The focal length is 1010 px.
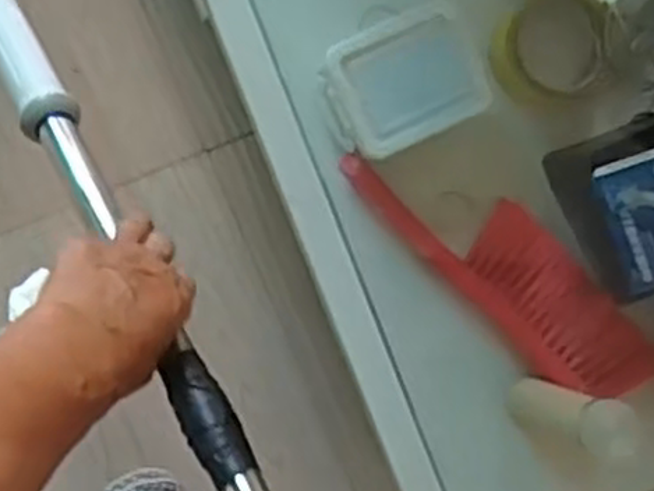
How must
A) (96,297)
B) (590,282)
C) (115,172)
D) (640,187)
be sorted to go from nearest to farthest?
1. (96,297)
2. (640,187)
3. (590,282)
4. (115,172)

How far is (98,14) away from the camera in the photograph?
3.694 ft

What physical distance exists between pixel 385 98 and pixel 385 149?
0.041 metres

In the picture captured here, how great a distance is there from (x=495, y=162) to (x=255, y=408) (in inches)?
17.39

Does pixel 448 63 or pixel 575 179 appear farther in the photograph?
pixel 575 179

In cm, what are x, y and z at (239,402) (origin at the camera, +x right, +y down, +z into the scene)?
(-10.2, 18.1, 116.4)

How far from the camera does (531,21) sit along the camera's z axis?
86.6cm

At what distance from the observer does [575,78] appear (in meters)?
0.895

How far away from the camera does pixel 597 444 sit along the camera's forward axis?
0.726 meters

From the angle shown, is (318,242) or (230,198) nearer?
(318,242)

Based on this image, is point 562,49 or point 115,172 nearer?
point 562,49

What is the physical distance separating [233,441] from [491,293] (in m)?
0.389

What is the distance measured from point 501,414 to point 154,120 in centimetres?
51.2

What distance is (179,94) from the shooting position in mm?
1122

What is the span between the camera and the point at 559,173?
91.4cm

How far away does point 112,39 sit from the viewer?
112.1 centimetres

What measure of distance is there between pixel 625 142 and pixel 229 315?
1.585 feet

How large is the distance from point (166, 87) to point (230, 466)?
671 mm

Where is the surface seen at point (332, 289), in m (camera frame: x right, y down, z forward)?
(0.005, 0.038, 0.871)

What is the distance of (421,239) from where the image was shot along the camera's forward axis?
86.3cm

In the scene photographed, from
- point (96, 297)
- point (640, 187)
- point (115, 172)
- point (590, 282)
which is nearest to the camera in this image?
point (96, 297)

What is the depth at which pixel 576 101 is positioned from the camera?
0.902 meters

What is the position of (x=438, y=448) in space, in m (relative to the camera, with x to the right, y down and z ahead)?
(0.095, 0.173, 0.858)
